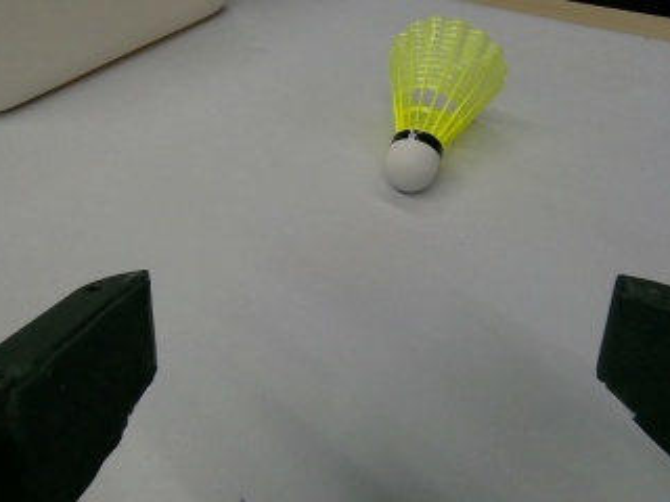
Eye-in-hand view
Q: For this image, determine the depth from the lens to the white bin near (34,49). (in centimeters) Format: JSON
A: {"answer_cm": 30.6}
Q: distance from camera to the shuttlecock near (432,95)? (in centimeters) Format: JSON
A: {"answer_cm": 22.2}
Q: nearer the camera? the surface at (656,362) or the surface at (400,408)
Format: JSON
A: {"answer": "surface at (656,362)"}
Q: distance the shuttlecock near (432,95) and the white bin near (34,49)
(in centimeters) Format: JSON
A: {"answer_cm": 27.4}
